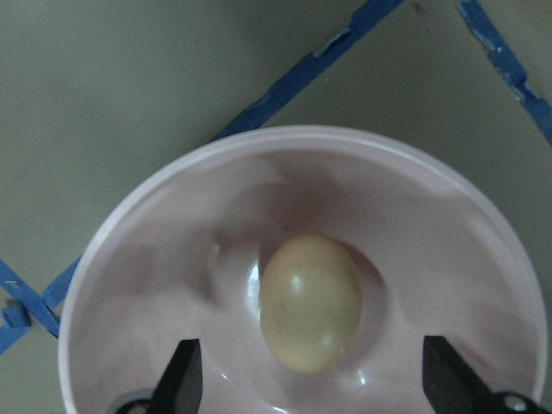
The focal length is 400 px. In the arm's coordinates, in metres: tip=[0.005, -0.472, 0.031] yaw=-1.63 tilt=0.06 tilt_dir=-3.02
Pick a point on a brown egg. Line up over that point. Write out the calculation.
Brown egg: at (310, 302)
Spot straight below the gripper: (309, 351)
Gap right in the picture ≈ 0.000 m
Gap up in the picture ≈ 0.024 m
Picture right, in the arm's axes = (cos(yaw), sin(yaw)) = (cos(-1.63), sin(-1.63)) = (-0.059, -0.998)
Picture up, in the arm's axes = (-sin(yaw), cos(yaw)) = (0.998, -0.059)
Move = gap right · picture right + gap up · picture up = 0.000 · (-0.059, -0.998) + 0.024 · (0.998, -0.059) = (0.024, -0.001) m
Goal = tip + move = (0.005, -0.472) + (0.024, -0.001) = (0.029, -0.473) m
Length of the move = √(0.024² + (-0.001)²) = 0.024 m
Lined up before moving (within 0.02 m)? 0.024 ≥ 0.02, so no
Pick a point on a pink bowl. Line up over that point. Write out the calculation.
Pink bowl: at (172, 216)
Spot straight below the gripper: (309, 351)
Gap right in the picture ≈ -0.049 m
Gap up in the picture ≈ 0.058 m
Picture right, in the arm's axes = (cos(yaw), sin(yaw)) = (cos(-1.63), sin(-1.63)) = (-0.059, -0.998)
Picture up, in the arm's axes = (-sin(yaw), cos(yaw)) = (0.998, -0.059)
Move = gap right · picture right + gap up · picture up = -0.049 · (-0.059, -0.998) + 0.058 · (0.998, -0.059) = (0.061, 0.045) m
Goal = tip + move = (0.005, -0.472) + (0.061, 0.045) = (0.066, -0.427) m
Length of the move = √(0.061² + 0.045²) = 0.076 m
Lined up before moving (within 0.02 m)? 0.076 ≥ 0.02, so no
